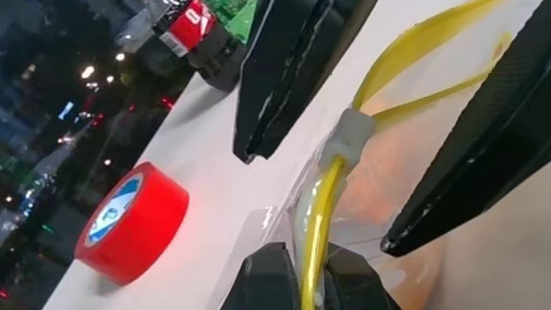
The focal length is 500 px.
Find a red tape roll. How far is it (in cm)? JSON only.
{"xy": [136, 221], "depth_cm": 40.6}
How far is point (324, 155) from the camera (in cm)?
8.7
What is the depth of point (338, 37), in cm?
7.0
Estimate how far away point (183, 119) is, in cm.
61.5
